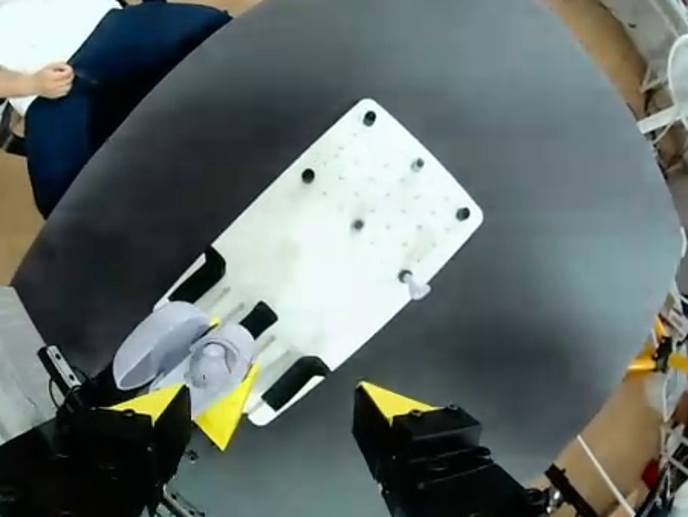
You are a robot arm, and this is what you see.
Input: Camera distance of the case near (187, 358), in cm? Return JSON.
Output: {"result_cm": 11.0}
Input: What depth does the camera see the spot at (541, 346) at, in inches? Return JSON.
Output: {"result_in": 11.8}
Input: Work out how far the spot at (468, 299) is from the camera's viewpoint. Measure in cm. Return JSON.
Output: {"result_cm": 29.5}
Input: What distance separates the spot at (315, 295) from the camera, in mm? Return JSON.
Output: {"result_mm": 280}
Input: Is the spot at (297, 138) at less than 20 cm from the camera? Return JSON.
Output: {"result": false}
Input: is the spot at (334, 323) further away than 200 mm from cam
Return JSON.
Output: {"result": true}
